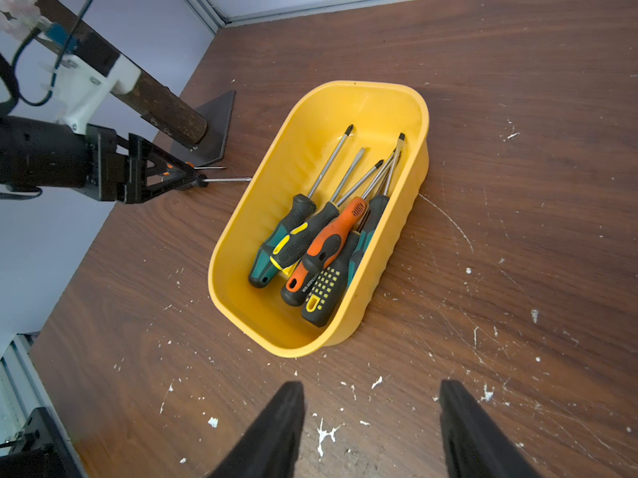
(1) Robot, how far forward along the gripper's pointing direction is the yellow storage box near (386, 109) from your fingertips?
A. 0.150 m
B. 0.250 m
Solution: B
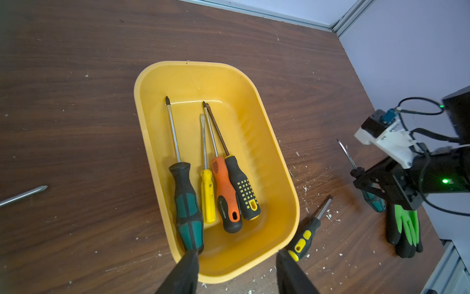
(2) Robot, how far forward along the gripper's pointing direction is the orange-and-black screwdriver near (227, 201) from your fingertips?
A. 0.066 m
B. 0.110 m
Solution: B
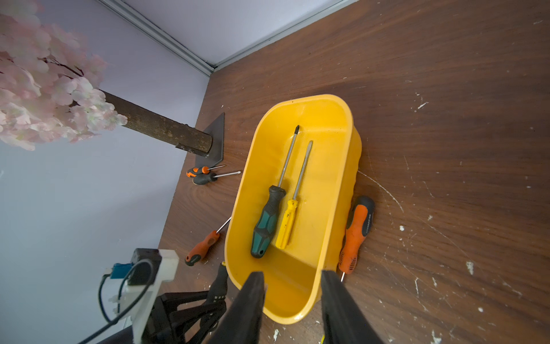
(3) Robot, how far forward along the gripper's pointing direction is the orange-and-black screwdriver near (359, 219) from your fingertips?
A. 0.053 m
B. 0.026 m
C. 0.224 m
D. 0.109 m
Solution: D
